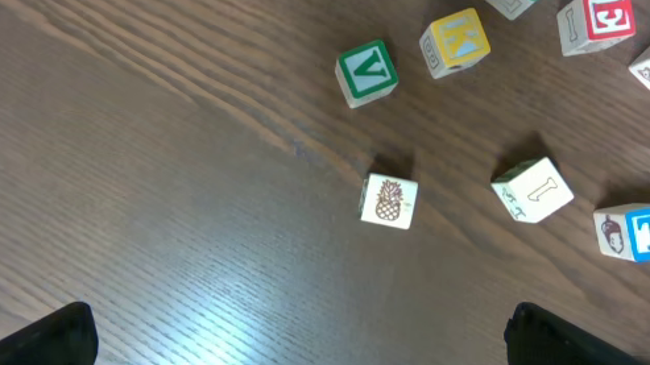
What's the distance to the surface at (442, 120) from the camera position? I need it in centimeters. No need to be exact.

30

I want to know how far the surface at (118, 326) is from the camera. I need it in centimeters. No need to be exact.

29

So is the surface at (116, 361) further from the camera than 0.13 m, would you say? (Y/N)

Y

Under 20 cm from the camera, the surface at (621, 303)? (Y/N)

N

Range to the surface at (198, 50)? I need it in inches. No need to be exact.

12

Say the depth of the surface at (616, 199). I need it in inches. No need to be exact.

12

